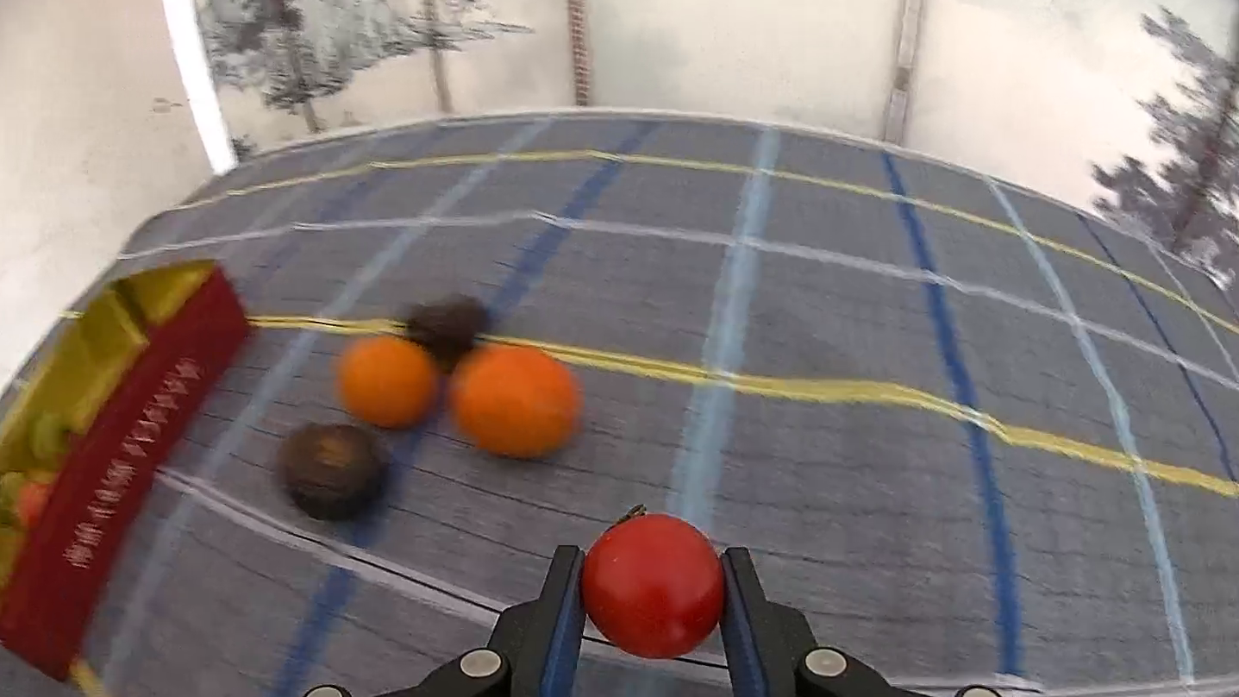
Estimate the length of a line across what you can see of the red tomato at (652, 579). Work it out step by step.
Actual size ≈ 3.0 cm
Opposite edges: (652, 514), (652, 657)
Size in pixels = 657 − 514 = 143 px
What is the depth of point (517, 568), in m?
0.152
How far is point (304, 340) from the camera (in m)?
0.231
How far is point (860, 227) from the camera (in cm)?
28.6
